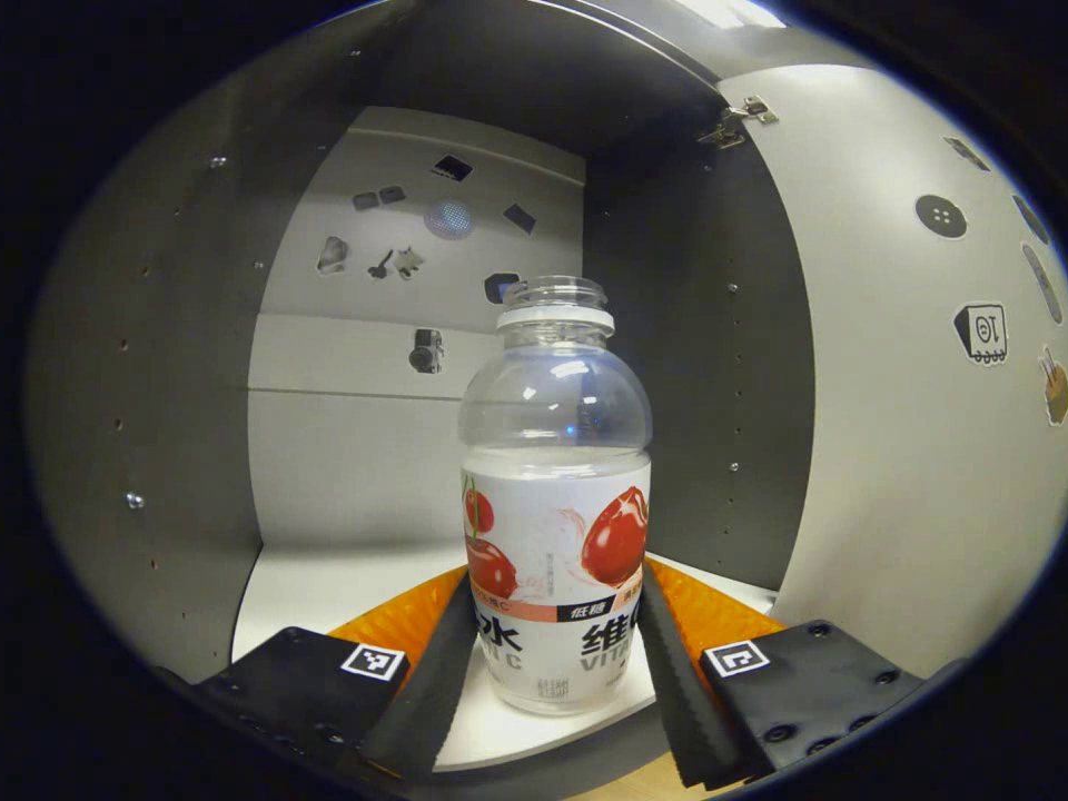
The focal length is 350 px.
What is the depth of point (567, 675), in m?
0.091
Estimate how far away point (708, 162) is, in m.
0.258
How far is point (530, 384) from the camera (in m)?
0.102
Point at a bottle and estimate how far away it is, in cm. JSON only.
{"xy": [556, 488], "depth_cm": 9.1}
